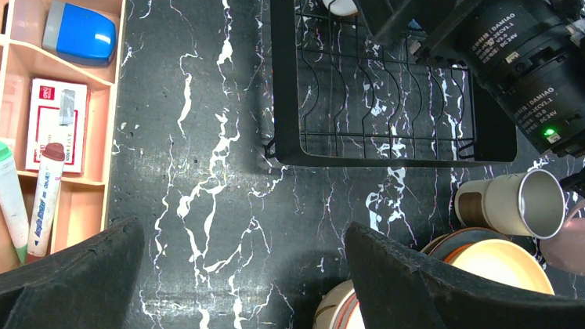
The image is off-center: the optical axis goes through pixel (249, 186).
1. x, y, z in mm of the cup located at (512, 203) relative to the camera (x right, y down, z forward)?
286, 18, 363
